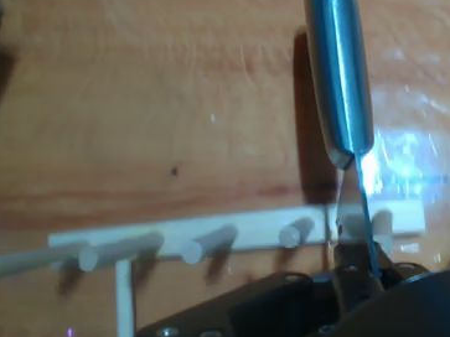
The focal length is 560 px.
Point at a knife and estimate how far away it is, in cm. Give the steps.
Location: (339, 72)
Opposite edges: (319, 114), (371, 108)
Apparent size = √((371 - 319)² + (114 - 108)²) = 52 px
Real size ≈ 2.2 cm
Depth = focal length × real size / apparent size = 560 × 2.2 / 52 = 23.7 cm
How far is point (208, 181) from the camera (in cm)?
33.8
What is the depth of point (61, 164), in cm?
35.2
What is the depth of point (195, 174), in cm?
34.0
